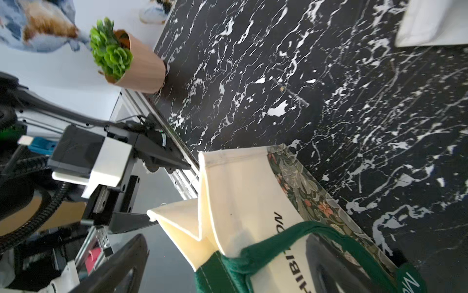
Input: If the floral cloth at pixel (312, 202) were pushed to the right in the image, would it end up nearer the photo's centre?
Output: no
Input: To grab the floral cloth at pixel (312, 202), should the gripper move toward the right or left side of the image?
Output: right
